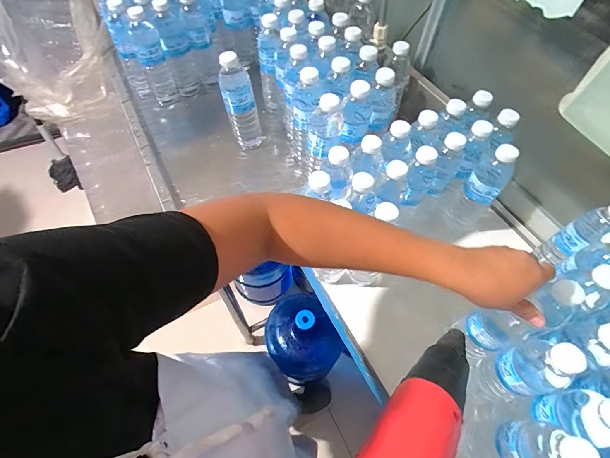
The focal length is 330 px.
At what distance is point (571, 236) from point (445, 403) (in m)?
0.40

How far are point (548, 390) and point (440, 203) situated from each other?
0.35 meters

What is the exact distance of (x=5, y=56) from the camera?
108.6cm

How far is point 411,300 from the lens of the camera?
0.59 metres

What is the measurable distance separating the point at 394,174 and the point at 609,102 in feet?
1.08

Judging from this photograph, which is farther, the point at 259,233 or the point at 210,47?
the point at 210,47

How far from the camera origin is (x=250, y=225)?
30.8 centimetres

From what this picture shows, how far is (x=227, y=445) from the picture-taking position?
24.4cm

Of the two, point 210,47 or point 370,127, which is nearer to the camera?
point 370,127

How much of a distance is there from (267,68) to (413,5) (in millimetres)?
573

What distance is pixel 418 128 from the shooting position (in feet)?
1.90

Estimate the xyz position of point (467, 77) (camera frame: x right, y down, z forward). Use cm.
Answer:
(36.9, -34.3, 73.6)

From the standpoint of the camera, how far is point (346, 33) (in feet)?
2.08

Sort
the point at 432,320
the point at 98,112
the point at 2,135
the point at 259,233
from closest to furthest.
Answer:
the point at 259,233 → the point at 432,320 → the point at 98,112 → the point at 2,135

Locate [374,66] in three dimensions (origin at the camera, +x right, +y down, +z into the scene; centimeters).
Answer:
(13.3, -31.2, 62.2)

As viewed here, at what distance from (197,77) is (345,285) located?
2.155ft

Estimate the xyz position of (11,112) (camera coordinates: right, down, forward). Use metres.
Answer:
(-1.838, -0.730, 2.037)

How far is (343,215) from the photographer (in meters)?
0.34

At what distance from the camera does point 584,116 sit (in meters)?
0.51

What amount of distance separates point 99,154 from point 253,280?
667 mm

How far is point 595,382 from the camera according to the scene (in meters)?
0.40

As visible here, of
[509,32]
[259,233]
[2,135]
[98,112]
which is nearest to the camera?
[259,233]

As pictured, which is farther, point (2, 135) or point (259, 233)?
point (2, 135)
